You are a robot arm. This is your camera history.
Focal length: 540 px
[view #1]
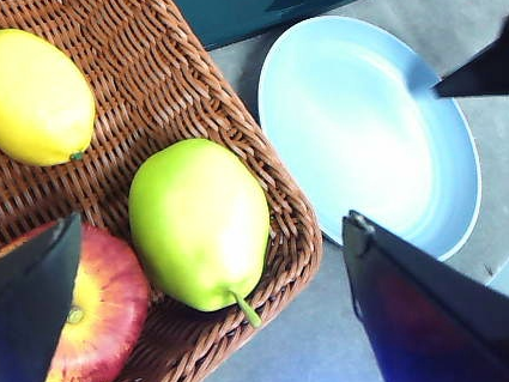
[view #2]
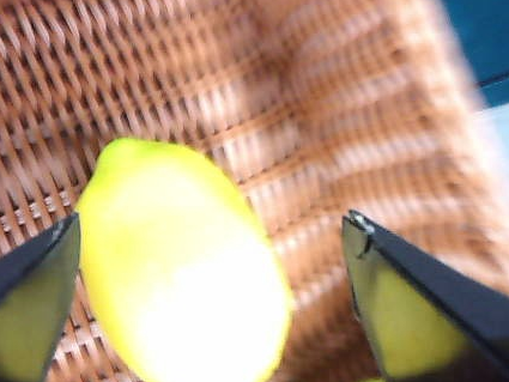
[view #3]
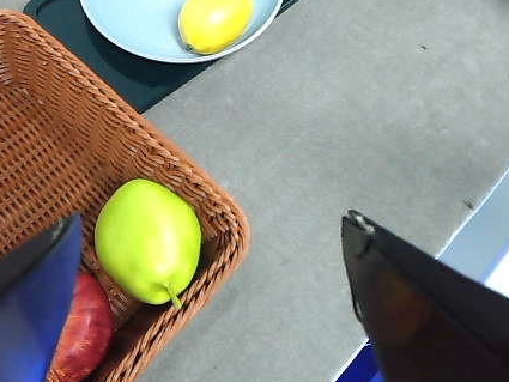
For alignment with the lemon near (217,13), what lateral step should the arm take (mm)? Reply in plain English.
3 millimeters right, more or less.
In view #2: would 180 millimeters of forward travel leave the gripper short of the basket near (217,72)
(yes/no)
No.
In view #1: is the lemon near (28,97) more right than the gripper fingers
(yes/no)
No.
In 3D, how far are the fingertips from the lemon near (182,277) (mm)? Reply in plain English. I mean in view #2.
It's 36 millimeters.
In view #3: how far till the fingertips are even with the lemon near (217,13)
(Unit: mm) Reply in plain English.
364 millimeters more.
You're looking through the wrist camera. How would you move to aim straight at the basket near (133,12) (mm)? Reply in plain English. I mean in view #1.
Correction is 49 millimeters left and 18 millimeters up.
